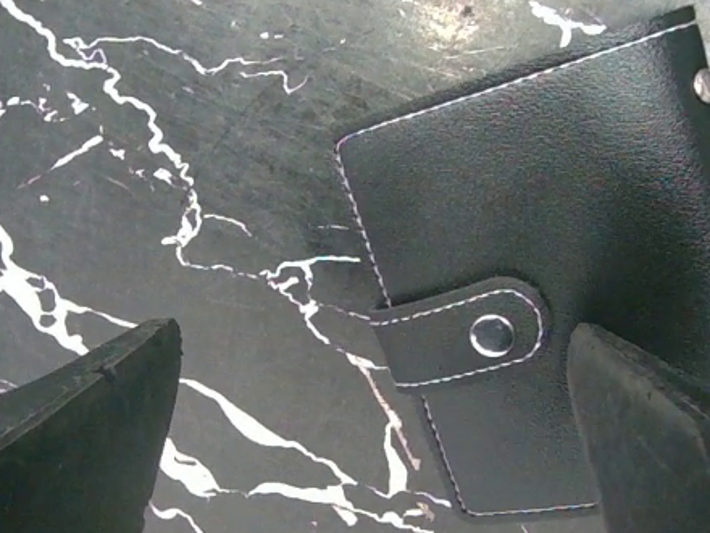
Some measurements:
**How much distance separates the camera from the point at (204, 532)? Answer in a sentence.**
From the lens, the point at (204, 532) is about 216 millimetres away.

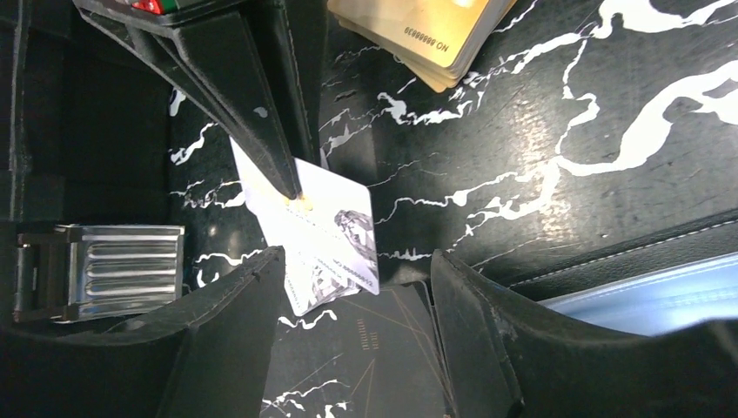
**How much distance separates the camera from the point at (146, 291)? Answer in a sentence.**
From the lens, the point at (146, 291) is about 281 millimetres away.

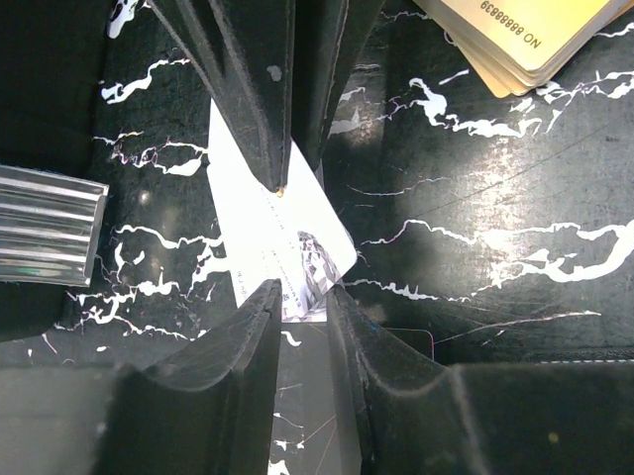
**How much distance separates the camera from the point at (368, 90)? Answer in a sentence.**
From the lens, the point at (368, 90) is about 184 millimetres away.

